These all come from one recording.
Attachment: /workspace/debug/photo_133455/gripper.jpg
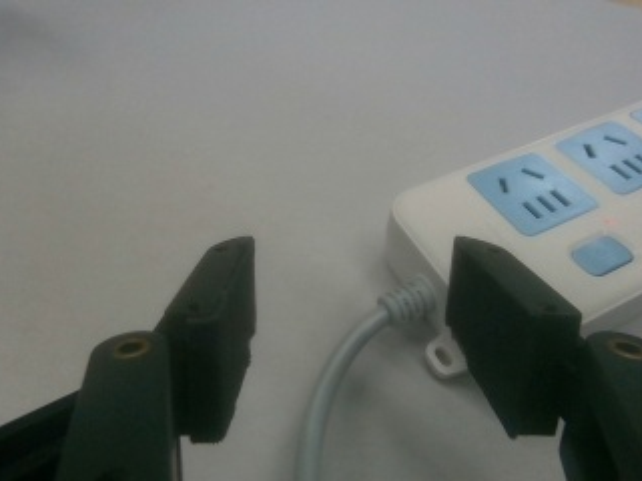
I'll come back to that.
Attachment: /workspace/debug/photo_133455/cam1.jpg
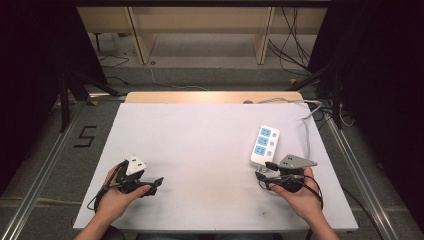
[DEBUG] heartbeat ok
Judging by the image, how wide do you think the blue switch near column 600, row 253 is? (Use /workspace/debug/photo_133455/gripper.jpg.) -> Approximately 0.5 in
